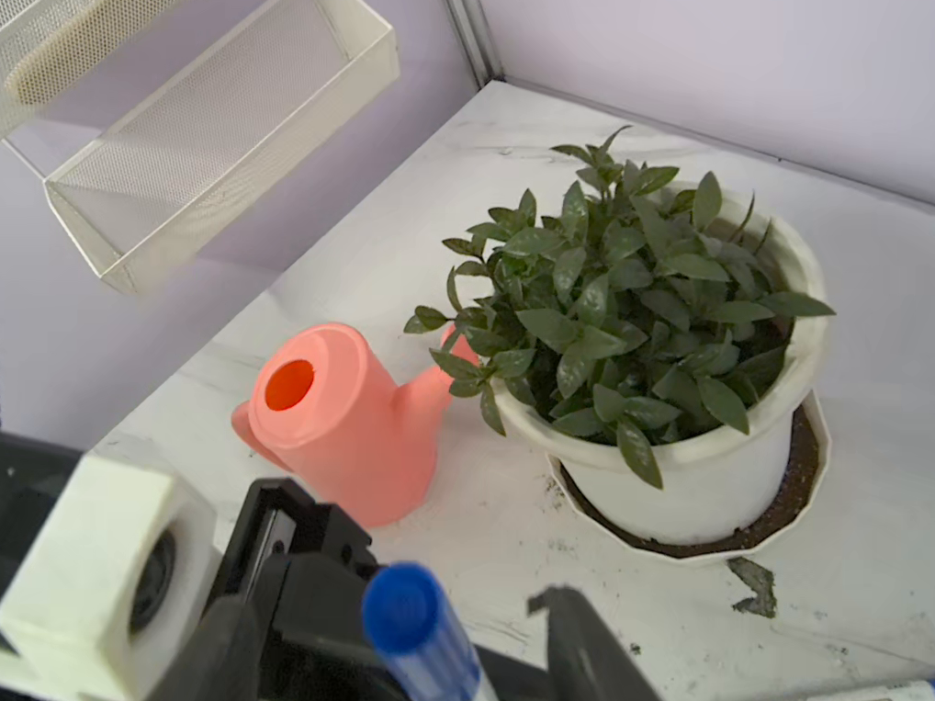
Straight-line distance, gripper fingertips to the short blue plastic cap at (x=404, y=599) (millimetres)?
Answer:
11 millimetres
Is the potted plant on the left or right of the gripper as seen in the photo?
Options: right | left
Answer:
right
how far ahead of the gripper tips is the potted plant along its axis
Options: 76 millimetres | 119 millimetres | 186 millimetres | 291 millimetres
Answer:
186 millimetres
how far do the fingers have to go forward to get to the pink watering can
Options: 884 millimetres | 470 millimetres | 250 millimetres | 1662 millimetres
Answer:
250 millimetres
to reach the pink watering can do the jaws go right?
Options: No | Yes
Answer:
No
